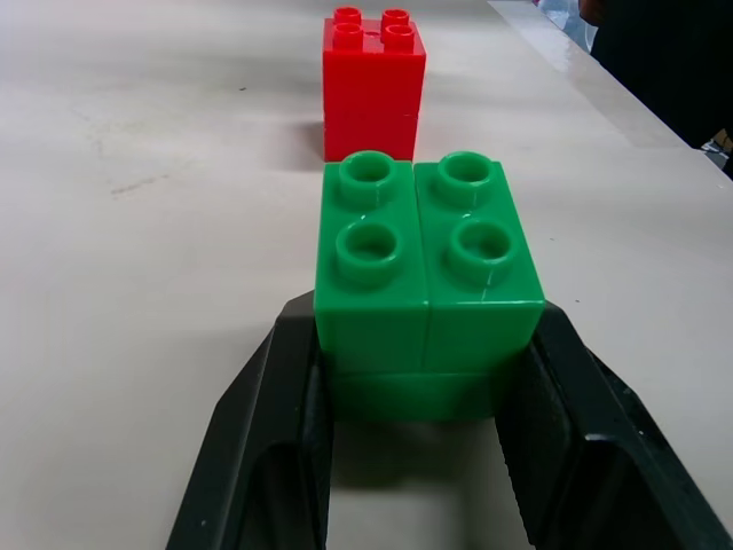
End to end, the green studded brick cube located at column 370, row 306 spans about 36 mm.
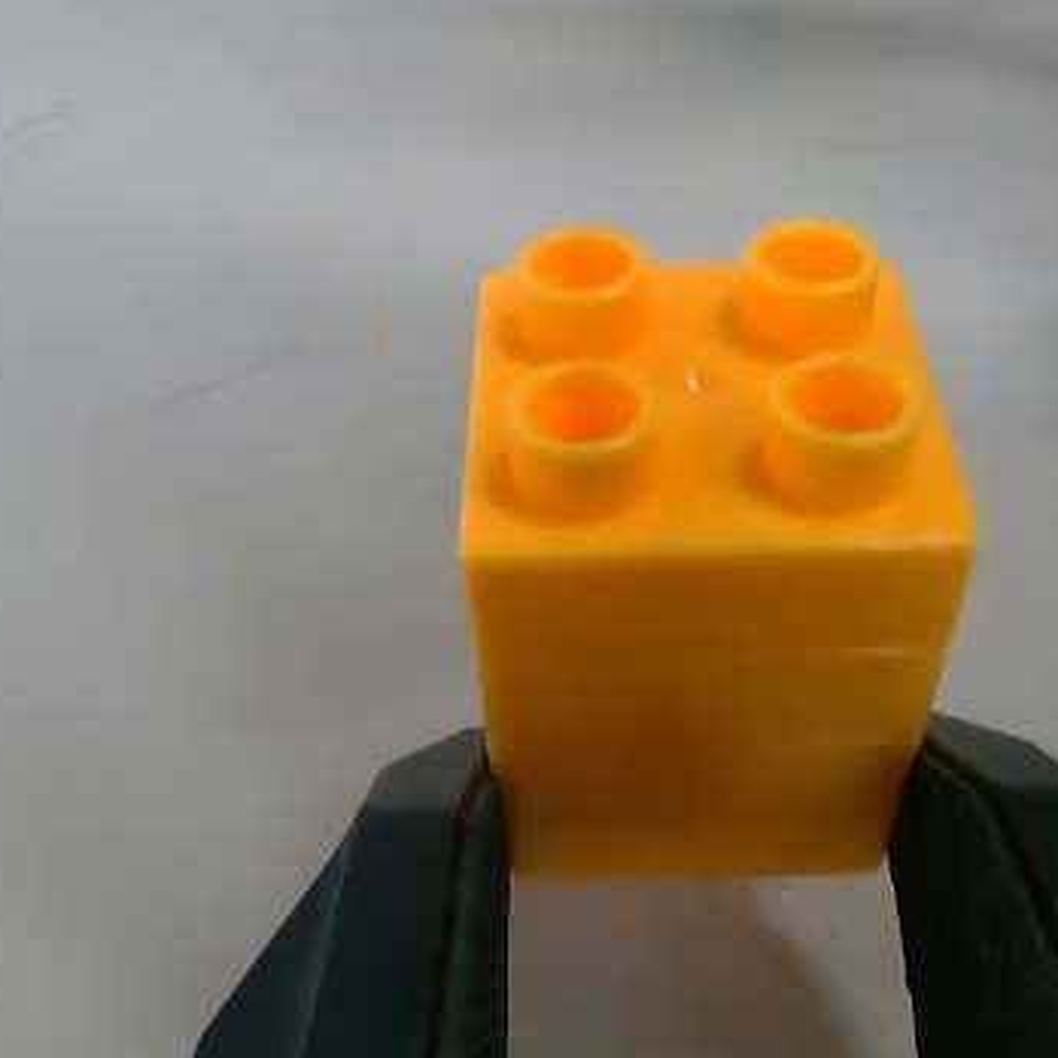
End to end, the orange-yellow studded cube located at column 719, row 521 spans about 48 mm.
